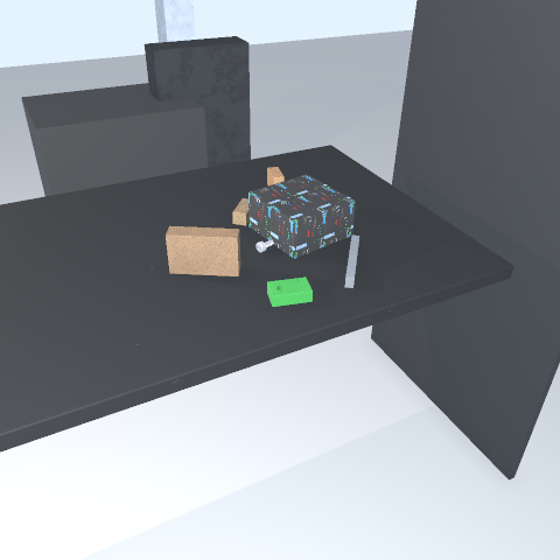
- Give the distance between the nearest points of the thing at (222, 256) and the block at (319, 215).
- Approx. 91 millimeters.
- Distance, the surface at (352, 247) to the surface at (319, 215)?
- Approx. 83 millimeters.
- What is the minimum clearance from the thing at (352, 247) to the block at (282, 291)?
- Approx. 64 millimeters.
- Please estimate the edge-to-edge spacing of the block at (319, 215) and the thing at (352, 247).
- Approx. 25 millimeters.
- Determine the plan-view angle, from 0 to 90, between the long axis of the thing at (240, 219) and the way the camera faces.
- Approx. 14 deg.
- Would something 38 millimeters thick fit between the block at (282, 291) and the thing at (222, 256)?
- Yes.
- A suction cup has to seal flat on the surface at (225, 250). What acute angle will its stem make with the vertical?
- Approx. 90 deg.
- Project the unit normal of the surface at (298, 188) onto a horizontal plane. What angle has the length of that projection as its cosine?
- Approx. 90 deg.
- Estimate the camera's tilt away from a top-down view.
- Approx. 55 deg.
